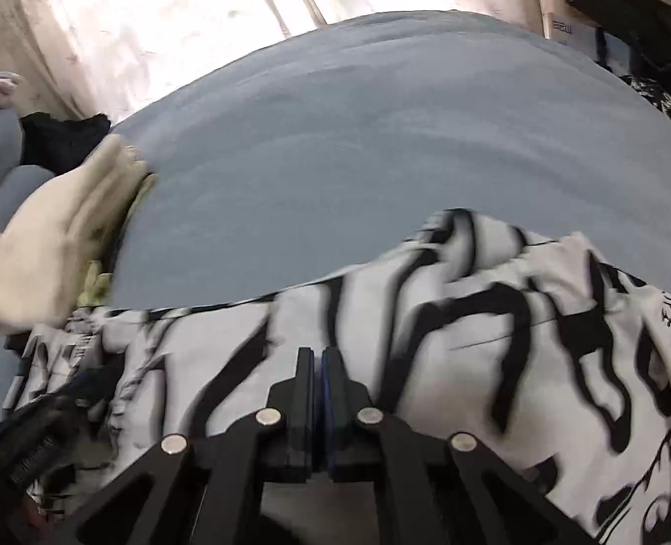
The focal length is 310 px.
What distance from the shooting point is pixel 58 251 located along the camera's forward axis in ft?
0.743

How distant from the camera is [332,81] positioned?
413 millimetres

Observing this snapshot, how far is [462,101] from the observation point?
11.70 inches

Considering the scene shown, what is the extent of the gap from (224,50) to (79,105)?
67.5 centimetres

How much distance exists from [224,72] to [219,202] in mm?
756

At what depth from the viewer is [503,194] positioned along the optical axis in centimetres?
20.4

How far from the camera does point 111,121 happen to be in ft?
2.867

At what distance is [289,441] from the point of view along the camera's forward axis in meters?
0.073

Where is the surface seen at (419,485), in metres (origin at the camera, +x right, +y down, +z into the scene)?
(0.019, 0.046, 0.053)

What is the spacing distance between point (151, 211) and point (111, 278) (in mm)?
101

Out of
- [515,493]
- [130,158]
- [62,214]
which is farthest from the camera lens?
[130,158]

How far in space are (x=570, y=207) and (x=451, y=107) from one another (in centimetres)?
18.4

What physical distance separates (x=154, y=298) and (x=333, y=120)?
271mm

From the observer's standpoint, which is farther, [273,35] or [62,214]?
[273,35]

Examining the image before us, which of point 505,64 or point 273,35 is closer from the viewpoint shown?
point 505,64

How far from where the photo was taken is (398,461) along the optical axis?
0.061 metres

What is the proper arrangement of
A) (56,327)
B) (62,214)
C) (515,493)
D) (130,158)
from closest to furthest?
(515,493), (56,327), (62,214), (130,158)

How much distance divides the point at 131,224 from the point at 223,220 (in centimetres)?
16.1

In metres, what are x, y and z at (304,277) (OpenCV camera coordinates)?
(-0.021, 0.004, 0.203)

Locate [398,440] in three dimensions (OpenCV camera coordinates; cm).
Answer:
(1.7, 4.3, 6.9)

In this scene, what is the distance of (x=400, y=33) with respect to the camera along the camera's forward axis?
21.14 inches

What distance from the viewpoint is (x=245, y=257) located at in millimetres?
227

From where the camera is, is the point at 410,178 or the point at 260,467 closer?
the point at 260,467
